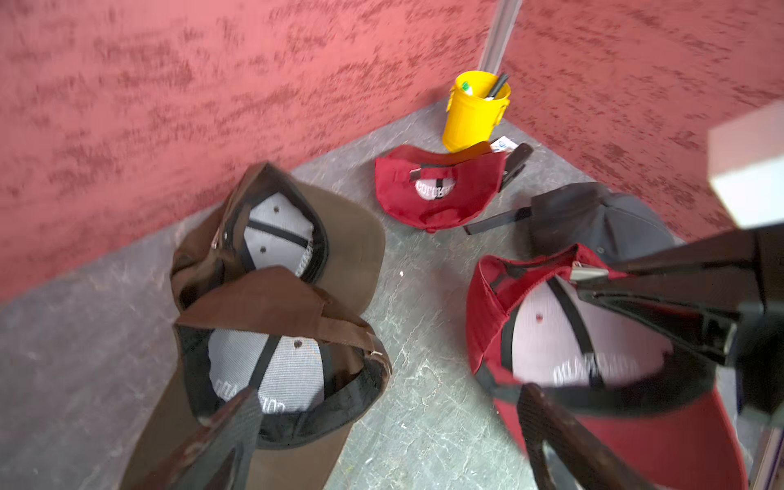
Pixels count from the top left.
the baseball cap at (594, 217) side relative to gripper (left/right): right
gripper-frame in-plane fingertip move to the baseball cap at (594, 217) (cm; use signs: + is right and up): 27, -5
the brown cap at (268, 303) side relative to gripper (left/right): left
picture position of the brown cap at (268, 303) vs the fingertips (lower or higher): higher
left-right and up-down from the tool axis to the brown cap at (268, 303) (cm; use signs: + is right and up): -10, -6
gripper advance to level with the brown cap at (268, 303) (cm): 12
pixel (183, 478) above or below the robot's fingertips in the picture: below
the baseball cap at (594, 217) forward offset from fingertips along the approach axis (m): 0.28
